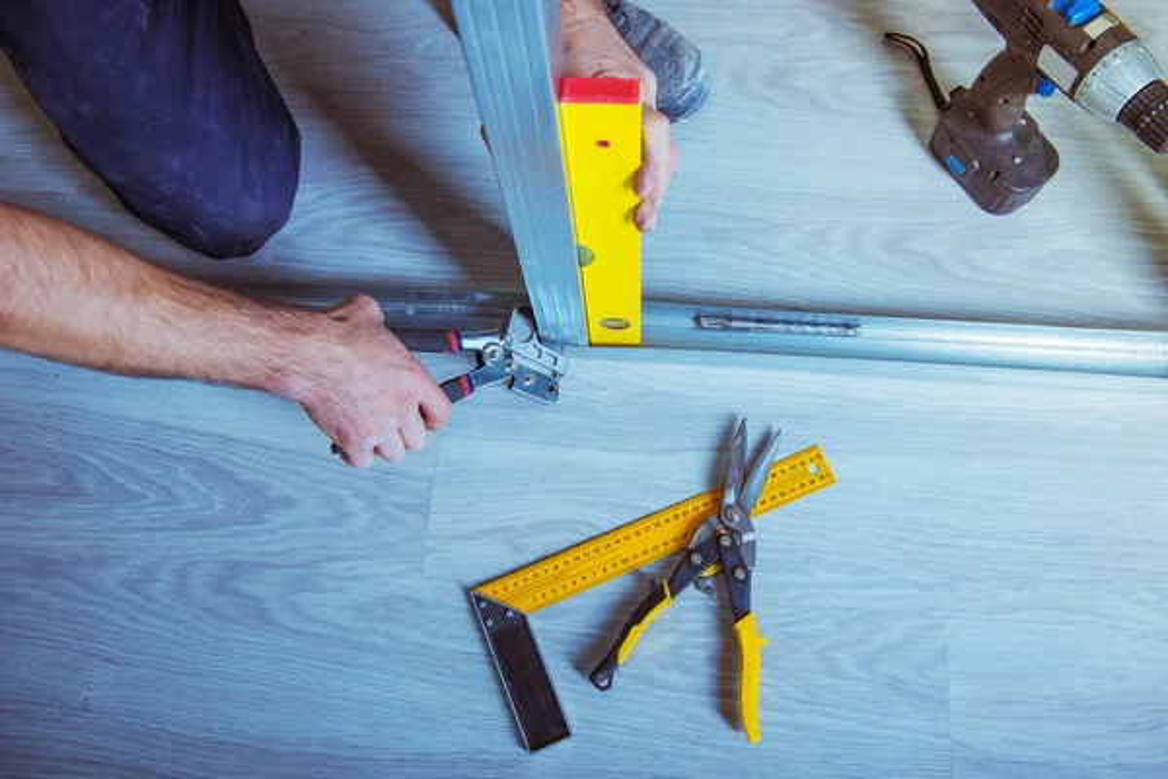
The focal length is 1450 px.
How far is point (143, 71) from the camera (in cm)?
112.5
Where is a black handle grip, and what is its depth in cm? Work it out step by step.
Position in the image: (629, 635)
Edges: (594, 686), (664, 585)
Span in the image = √((664 - 594)² + (686 - 585)²) = 123 px
Actual span ≈ 9.4 cm
Depth = focal length × actual span / span in the image = 1450 × 9.4 / 123 = 110.8 cm
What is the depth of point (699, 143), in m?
1.294
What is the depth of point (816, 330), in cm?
119.0
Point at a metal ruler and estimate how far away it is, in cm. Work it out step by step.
Position in the image: (596, 571)
Edges: (495, 665), (818, 446)
Span in the image = √((818 - 495)² + (665 - 446)²) = 390 px
Actual span ≈ 30.8 cm
Depth = focal length × actual span / span in the image = 1450 × 30.8 / 390 = 114.5 cm
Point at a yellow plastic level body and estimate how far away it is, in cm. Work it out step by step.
Position in the image: (604, 201)
Edges: (596, 78), (614, 345)
Span in the image = √((614 - 596)² + (345 - 78)²) = 268 px
Actual span ≈ 18.3 cm
Depth = focal length × actual span / span in the image = 1450 × 18.3 / 268 = 99.0 cm
